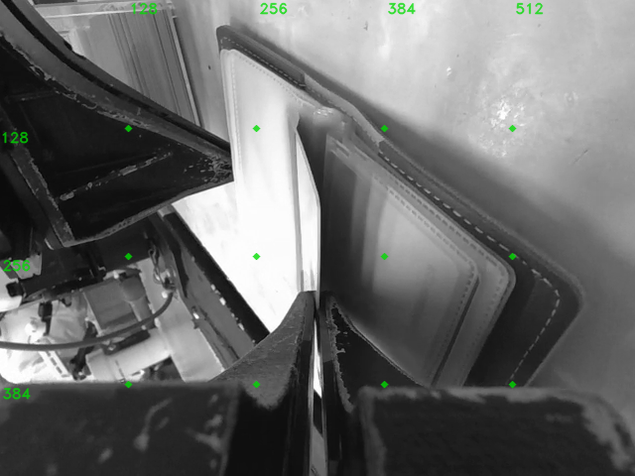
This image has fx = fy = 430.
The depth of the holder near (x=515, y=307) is 9 centimeters.
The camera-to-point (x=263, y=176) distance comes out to 17 centimeters.
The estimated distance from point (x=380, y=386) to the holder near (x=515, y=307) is 4 centimeters.
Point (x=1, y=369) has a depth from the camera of 80 centimeters.
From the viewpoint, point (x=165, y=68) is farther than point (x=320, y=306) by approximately 9 centimeters.
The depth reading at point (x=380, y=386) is 7 centimeters.
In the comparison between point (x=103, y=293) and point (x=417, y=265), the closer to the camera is point (x=417, y=265).
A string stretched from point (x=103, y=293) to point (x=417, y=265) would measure 105 centimeters.
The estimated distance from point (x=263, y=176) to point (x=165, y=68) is 10 centimeters.
